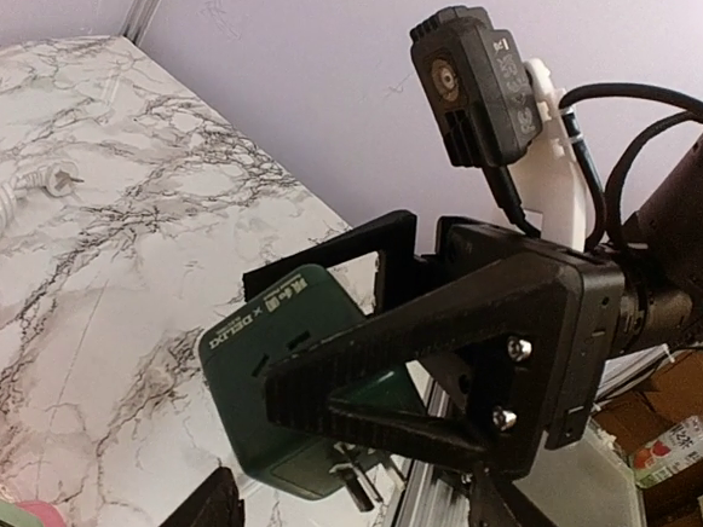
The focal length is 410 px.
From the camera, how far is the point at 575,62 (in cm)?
41.9

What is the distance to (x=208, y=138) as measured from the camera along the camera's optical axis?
0.501 m

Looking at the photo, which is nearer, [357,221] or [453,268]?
[453,268]

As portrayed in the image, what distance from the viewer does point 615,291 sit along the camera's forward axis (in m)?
0.101

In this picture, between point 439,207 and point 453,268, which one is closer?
point 453,268

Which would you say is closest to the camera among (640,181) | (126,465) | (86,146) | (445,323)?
(445,323)

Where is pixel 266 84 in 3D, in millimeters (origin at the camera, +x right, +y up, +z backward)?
(-125, 266, -558)

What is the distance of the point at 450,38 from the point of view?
10.9 centimetres

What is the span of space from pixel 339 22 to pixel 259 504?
0.553m

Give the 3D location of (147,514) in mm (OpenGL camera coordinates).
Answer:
(-124, -150, -193)

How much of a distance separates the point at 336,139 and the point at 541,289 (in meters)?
0.509

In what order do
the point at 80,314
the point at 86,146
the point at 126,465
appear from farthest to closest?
the point at 86,146 → the point at 80,314 → the point at 126,465

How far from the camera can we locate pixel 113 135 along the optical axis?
15.35 inches

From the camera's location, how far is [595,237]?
127 mm

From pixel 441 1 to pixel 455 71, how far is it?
0.432m

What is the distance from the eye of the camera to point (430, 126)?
1.692 feet

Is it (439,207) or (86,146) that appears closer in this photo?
(86,146)

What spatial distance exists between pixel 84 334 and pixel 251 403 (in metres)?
0.207

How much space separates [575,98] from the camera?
4.29 inches

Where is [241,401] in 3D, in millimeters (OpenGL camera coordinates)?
(-33, -41, -114)

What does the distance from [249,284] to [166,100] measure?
18.13 inches

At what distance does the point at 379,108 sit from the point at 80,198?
38.5cm

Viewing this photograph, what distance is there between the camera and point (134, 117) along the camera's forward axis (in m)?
0.433
